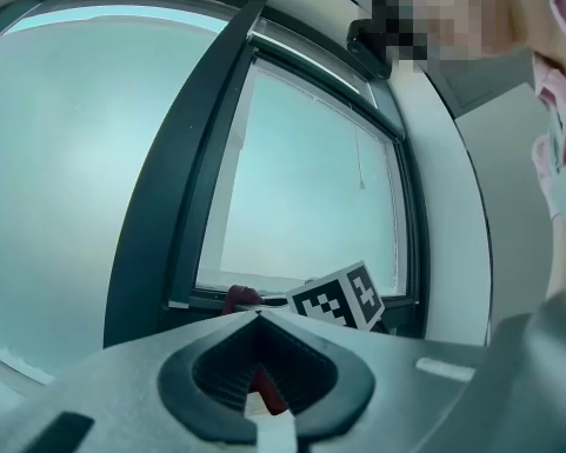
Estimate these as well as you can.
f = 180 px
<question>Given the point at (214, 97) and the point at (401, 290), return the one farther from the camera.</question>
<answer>The point at (401, 290).</answer>
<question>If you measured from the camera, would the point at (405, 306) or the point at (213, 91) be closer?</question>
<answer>The point at (213, 91).</answer>
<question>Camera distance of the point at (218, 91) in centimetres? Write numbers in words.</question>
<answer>Thirty centimetres.</answer>
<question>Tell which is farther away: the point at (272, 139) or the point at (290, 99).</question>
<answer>The point at (290, 99).</answer>
